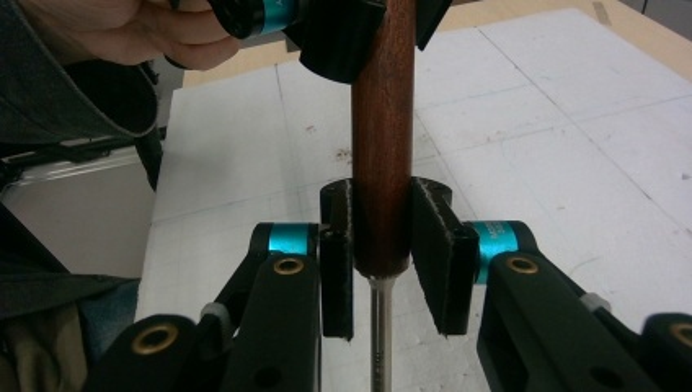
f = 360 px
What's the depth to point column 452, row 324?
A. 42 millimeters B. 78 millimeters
B.

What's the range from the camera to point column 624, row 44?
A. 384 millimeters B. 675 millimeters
A.

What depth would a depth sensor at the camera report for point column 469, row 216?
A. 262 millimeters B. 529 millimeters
A.

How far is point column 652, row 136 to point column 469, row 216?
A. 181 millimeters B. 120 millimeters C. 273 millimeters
A.

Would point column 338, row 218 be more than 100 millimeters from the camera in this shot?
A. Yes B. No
B.

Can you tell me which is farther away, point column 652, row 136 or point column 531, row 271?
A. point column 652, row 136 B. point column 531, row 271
A.

